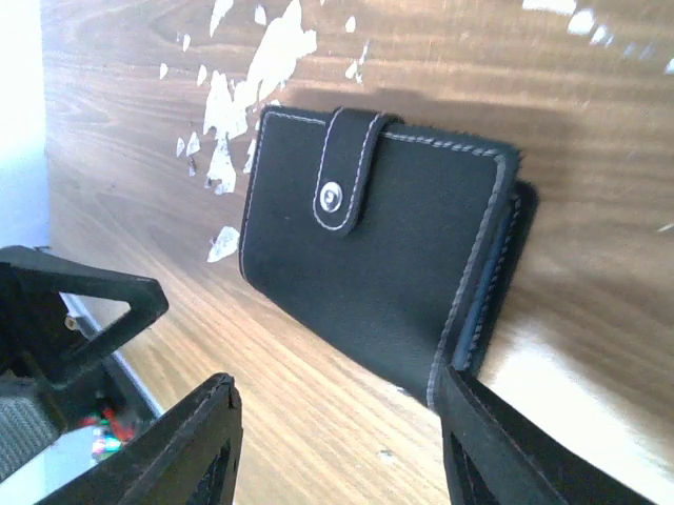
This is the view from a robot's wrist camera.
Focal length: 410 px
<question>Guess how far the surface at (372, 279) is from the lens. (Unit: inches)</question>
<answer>About 4.9 inches</answer>
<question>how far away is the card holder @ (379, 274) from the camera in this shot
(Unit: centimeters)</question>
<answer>About 12.3 centimeters</answer>
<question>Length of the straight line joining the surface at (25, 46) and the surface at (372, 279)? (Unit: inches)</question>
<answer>About 23.2 inches</answer>
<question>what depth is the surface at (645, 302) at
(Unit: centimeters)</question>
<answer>About 9.3 centimeters</answer>
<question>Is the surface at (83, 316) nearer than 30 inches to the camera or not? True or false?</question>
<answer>True</answer>
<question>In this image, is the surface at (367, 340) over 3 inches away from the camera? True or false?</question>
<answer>True</answer>
